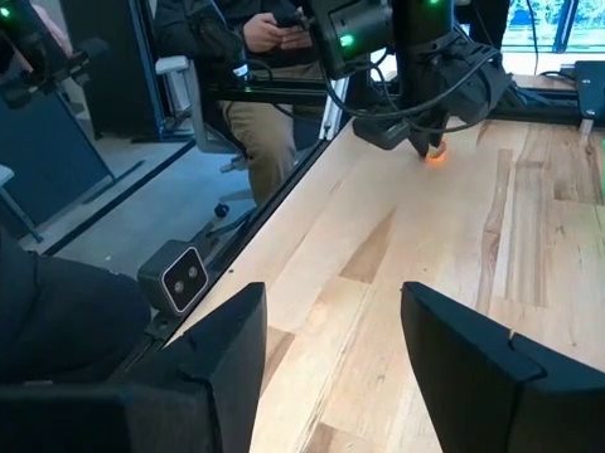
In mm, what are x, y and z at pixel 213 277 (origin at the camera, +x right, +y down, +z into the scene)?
(-81, 47, 374)

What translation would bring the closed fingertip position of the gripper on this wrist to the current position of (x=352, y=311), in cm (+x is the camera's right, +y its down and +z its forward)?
(3.0, 5.1, 22.3)

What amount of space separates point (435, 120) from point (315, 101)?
0.283 metres

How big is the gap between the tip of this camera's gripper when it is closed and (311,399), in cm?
19.4

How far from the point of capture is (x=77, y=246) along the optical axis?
1.866m

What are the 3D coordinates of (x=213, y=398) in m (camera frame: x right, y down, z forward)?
(-0.013, 0.025, 0.059)

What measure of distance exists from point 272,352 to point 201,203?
180.5 cm

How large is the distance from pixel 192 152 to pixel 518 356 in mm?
2576

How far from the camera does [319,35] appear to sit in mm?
366

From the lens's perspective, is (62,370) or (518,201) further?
(62,370)

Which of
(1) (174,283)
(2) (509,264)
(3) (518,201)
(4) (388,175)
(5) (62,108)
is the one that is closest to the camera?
(1) (174,283)

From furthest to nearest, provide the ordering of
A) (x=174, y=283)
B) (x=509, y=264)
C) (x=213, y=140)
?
(x=213, y=140)
(x=509, y=264)
(x=174, y=283)

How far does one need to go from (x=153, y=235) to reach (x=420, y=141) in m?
1.610

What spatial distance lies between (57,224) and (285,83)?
5.836 feet

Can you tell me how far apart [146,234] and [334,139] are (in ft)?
4.964

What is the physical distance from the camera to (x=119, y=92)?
267.8 cm

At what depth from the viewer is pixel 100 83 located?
8.809ft

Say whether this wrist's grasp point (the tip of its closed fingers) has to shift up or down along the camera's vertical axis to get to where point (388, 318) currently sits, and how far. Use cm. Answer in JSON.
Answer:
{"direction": "down", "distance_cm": 5.5}

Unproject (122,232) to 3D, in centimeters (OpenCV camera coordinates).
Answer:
(-84.6, 2.7, 191.8)

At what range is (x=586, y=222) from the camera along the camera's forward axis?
385 millimetres

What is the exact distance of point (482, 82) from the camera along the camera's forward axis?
39.4 cm

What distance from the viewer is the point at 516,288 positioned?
1.085ft

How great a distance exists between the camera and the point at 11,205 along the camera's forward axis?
1856mm

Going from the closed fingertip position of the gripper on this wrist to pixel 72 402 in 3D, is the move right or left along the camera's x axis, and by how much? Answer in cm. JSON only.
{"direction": "left", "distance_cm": 3.0}

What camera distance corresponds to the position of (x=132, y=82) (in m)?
2.596

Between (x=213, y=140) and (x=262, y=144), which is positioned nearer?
(x=262, y=144)

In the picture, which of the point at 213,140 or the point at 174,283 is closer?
the point at 174,283
